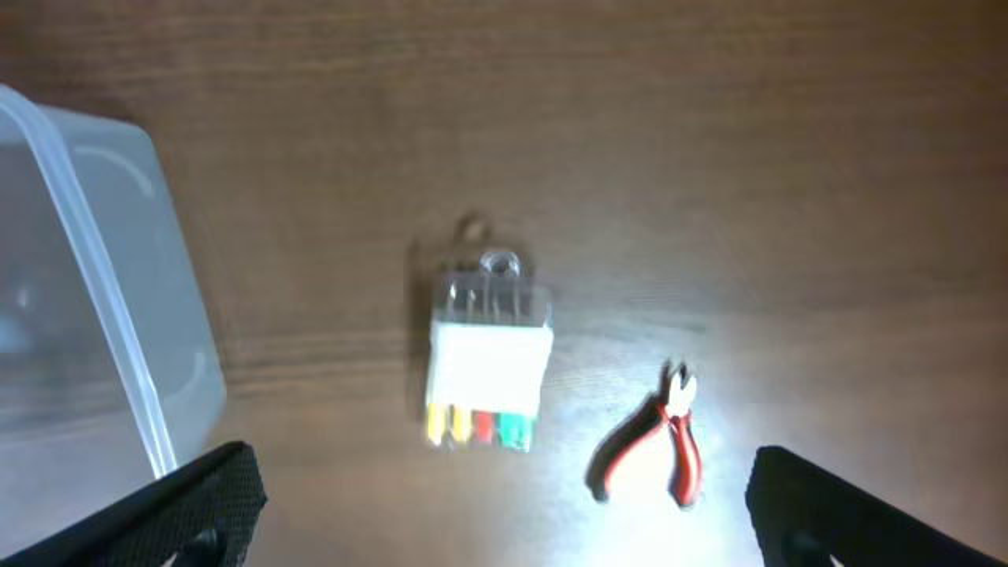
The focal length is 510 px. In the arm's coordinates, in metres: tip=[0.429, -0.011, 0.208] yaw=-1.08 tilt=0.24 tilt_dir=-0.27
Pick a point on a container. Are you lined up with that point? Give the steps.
Container: pixel (120, 320)
Spot straight below the gripper: (439, 250)
Gap right in the picture ≈ -0.123 m
Gap up in the picture ≈ -0.003 m
Picture right, in the arm's axes = (cos(yaw), sin(yaw)) = (cos(-1.08), sin(-1.08)) = (0.471, -0.882)
Picture up, in the arm's axes = (-sin(yaw), cos(yaw)) = (0.882, 0.471)
Move = gap right · picture right + gap up · picture up = -0.123 · (0.471, -0.882) + (-0.003) · (0.882, 0.471) = (-0.061, 0.107) m
Goal = tip + move = (0.429, -0.011) + (-0.061, 0.107) = (0.368, 0.096) m
Length of the move = √((-0.061)² + 0.107²) = 0.123 m
Lined up (within 0.02 m)? 0.123 ≥ 0.02, so no
